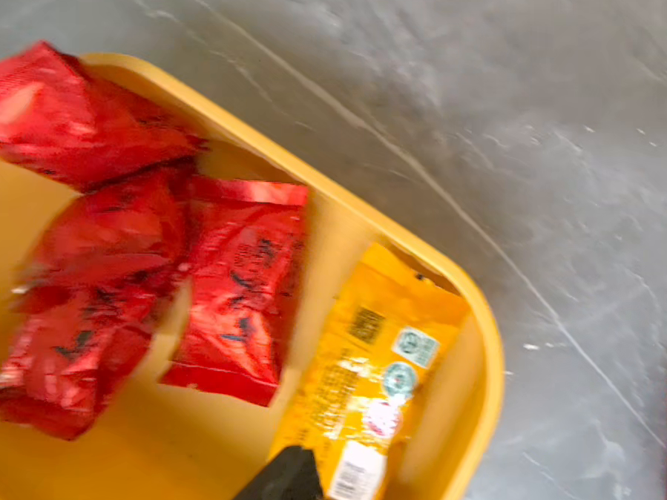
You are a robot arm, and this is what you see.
What is the Euclidean distance between point (219, 265) and point (354, 441), in cm?
roughly 9.7 cm

What's the depth of point (219, 265) in this frame, in cm?
roughly 26.3 cm

Depth to point (234, 176), please. Use cm.
roughly 30.0 cm

Of point (84, 10) and point (354, 441), which is a longer way from the camera?
point (84, 10)

Can you tell how far point (225, 373) is from the camera, in cm?
roughly 27.7 cm

Point (418, 291) — depth, in cm?
roughly 23.9 cm

What is the true 3D distance from point (84, 10) to point (418, 291), in cm?
roughly 25.7 cm

Let me know the depth of point (652, 102). Use cm.
roughly 23.3 cm

